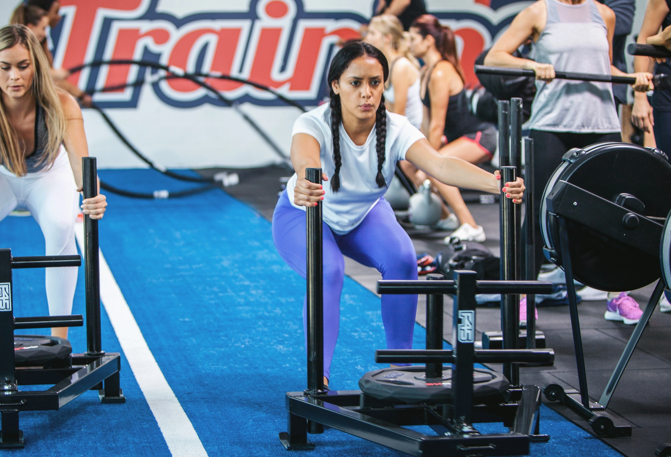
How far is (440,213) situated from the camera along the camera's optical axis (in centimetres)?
733

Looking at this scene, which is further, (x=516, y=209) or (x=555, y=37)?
(x=555, y=37)

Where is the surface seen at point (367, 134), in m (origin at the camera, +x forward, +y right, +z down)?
(3.33, 0.12, -0.36)

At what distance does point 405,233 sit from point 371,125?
1.43 feet

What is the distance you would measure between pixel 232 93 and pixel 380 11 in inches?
90.4

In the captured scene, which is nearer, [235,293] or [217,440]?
[217,440]

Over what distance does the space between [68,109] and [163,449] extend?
1.65 metres

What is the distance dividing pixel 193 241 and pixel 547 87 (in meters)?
3.47

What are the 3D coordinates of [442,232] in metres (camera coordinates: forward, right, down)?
(7.30, 0.90, 0.03)

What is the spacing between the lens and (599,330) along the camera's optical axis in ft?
14.6

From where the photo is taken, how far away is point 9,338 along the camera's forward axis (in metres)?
2.99

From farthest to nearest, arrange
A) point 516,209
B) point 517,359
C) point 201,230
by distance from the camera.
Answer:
point 201,230, point 516,209, point 517,359

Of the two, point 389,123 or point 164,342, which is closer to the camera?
point 389,123

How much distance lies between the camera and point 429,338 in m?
2.85

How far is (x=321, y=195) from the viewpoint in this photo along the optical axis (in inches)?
112

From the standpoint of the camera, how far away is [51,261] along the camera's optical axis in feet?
10.6

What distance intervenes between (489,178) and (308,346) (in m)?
0.87

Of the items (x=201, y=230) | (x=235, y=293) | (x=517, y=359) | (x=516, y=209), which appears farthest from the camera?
(x=201, y=230)

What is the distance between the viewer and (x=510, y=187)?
2.97 metres

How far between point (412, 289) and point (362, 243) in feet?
2.44

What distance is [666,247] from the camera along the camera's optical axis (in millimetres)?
2719

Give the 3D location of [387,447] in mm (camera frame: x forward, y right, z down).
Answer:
(2702, 162, 678)

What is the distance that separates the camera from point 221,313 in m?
4.75
